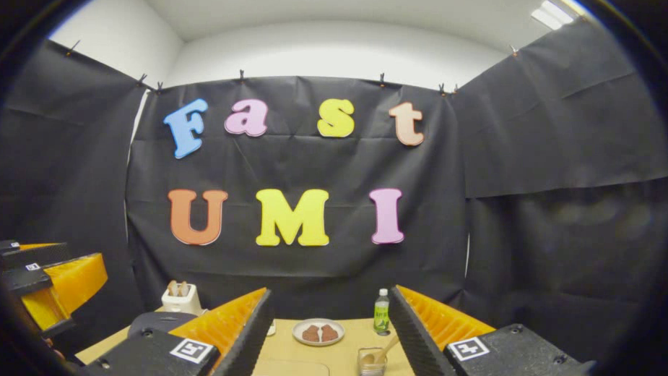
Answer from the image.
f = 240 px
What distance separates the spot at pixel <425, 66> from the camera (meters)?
1.455
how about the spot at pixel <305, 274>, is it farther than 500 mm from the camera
yes
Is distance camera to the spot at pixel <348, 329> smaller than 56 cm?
no
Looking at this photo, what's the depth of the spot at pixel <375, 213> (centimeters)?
110.6
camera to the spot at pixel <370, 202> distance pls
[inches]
44.1
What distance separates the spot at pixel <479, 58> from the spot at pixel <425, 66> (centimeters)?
79.8
